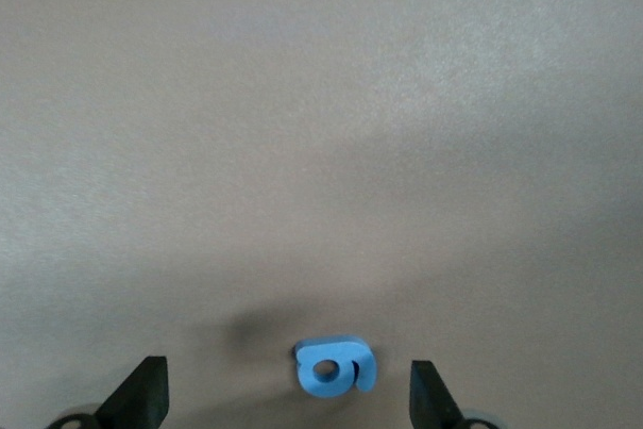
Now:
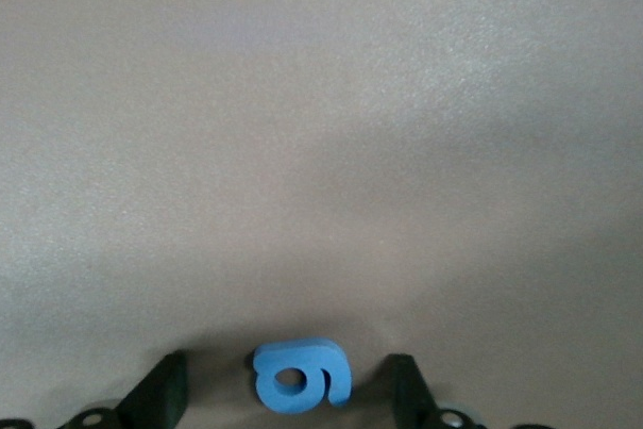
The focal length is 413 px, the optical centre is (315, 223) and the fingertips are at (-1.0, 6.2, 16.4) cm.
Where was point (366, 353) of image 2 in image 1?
[385, 341]
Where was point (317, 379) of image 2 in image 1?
[348, 369]
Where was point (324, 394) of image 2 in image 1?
[353, 381]
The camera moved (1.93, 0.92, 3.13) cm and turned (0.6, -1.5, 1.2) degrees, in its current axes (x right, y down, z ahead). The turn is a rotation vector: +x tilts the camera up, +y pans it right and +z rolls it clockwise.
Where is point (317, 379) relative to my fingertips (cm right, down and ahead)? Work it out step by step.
In image 1: (348, 369)
Lens distortion: small
Corrected for the turn = (348, 369) rotated by (-0.6, 1.5, -1.2) degrees = (362, 373)
Shift in x = 362 - 317 = 45 px
Pixels from centre = 362 - 315 = 47 px
Depth = (focal length × move right - pixels from centre × move ahead) / shift = (413 × 1.93 - 47 × 3.13) / 45 = (797.09 - 147.11) / 45 = 649.98 / 45 = 14.4 cm
Right of the camera = (x - centre x) × depth / focal length = (317 - 315) × 14.4 / 413 = 0.1 cm
Down from the camera = (y - centre y) × depth / focal length = (379 - 223) × 14.4 / 413 = 5.4 cm
From the fingertips = (right, down, depth) - fingertips = (0.1, 5.4, 14.4) - (-1.0, 6.2, 16.4) = (1.1, -0.8, -2.0) cm
Between the fingers? yes
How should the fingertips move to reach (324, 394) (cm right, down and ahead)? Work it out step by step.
In image 1: (353, 381)
Lens distortion: small
Corrected for the turn = (353, 381) rotated by (-0.6, 1.5, -1.2) degrees = (367, 385)
Shift in x = 367 - 324 = 43 px
Pixels from centre = 367 - 315 = 52 px
Depth = (focal length × move right - pixels from centre × move ahead) / shift = (413 × 1.93 - 52 × 3.13) / 43 = (797.09 - 162.76) / 43 = 634.33 / 43 = 14.8 cm
Right of the camera = (x - centre x) × depth / focal length = (324 - 315) × 14.8 / 413 = 0.3 cm
Down from the camera = (y - centre y) × depth / focal length = (394 - 223) × 14.8 / 413 = 6.1 cm
From the fingertips = (right, down, depth) - fingertips = (0.3, 6.1, 14.8) - (-1.0, 6.2, 16.4) = (1.3, -0.1, -1.6) cm
Between the fingers? yes
